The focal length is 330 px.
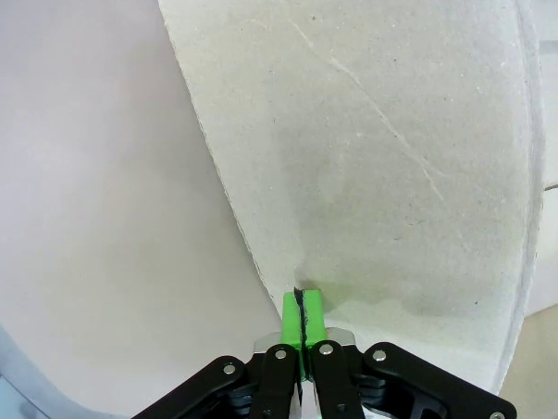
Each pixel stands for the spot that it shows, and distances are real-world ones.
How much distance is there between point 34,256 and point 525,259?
333mm

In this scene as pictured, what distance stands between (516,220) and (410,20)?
0.071 metres

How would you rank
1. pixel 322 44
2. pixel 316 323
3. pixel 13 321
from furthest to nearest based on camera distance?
pixel 13 321, pixel 316 323, pixel 322 44

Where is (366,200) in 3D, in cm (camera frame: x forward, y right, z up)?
(11.8, 3.2, 0.3)

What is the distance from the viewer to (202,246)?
0.216 metres

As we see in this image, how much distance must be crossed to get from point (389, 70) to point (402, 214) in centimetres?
5.0

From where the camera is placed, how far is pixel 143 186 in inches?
7.82

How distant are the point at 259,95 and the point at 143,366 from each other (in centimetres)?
29.0

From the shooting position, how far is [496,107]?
7.9 centimetres

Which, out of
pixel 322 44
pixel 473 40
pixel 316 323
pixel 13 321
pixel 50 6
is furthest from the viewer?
pixel 13 321

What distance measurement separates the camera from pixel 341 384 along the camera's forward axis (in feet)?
0.268

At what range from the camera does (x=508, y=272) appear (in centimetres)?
10.0

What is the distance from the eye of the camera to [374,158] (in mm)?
109

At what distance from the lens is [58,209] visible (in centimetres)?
21.2

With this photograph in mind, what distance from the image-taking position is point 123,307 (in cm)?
25.0

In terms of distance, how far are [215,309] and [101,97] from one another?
16.7 centimetres

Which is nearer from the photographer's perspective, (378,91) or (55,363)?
(378,91)

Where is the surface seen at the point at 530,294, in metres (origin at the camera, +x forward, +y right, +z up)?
(0.215, 0.208, -0.067)

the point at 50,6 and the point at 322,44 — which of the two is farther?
the point at 50,6

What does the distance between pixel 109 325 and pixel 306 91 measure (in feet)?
0.879

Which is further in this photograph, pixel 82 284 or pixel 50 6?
pixel 82 284

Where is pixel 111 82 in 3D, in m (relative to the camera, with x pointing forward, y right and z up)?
(0.169, -0.097, 0.075)

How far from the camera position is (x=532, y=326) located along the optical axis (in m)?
0.219
